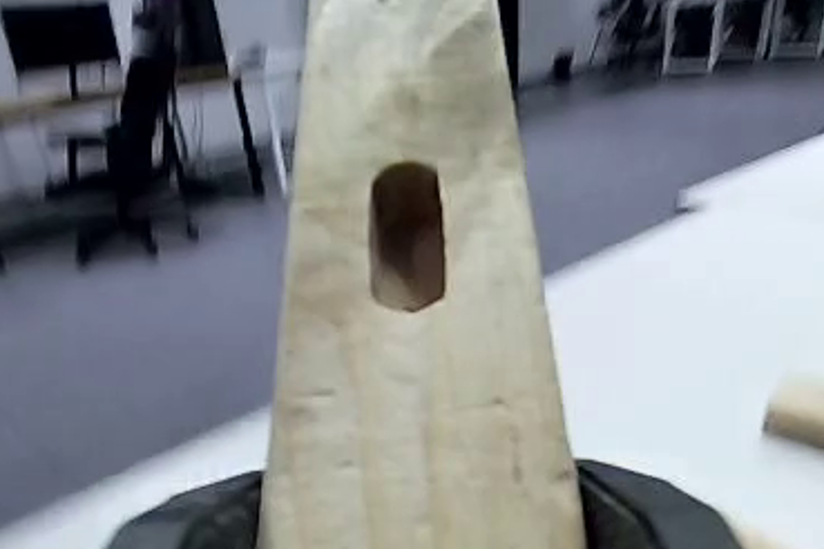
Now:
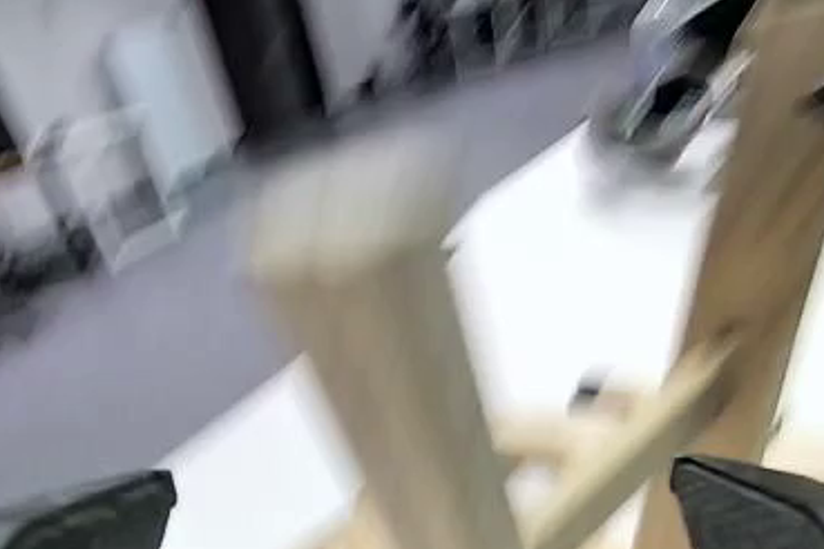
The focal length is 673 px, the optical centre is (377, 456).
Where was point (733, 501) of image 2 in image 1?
on the gripper
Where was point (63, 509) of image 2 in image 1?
on the gripper
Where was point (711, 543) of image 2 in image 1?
on the gripper
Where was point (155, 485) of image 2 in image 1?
on the gripper
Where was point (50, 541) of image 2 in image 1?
on the gripper
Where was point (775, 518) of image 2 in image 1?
on the gripper
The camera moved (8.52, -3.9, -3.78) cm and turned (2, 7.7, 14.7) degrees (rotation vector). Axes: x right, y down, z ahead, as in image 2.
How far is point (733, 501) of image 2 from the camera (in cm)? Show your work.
In image 1: it moves with the camera, so can't triangulate
Estimated depth ≈ 8.4 cm
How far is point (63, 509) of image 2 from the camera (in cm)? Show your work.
In image 1: it moves with the camera, so can't triangulate
Estimated depth ≈ 7.4 cm
